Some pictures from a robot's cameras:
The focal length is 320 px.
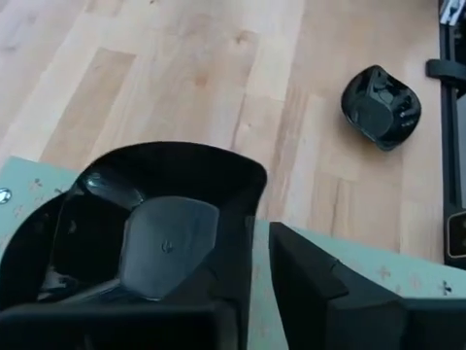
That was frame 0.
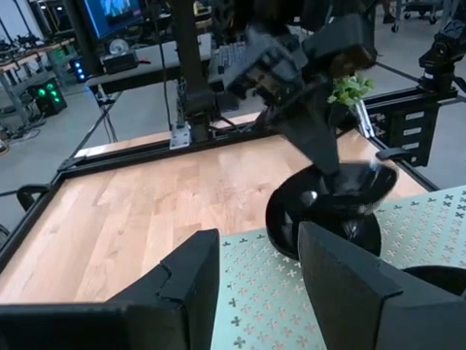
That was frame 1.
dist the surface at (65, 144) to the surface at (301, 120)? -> Looks like 3.992 metres.
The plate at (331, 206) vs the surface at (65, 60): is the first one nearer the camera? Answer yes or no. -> yes
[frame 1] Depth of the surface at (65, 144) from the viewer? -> 3.698 metres or so.
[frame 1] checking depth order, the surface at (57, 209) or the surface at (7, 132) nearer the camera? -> The surface at (57, 209).
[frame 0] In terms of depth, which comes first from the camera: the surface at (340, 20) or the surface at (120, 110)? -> That would be the surface at (120, 110).
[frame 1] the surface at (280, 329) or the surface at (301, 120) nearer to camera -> The surface at (280, 329) is nearer the lens.
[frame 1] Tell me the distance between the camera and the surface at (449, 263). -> 0.231 metres from the camera.
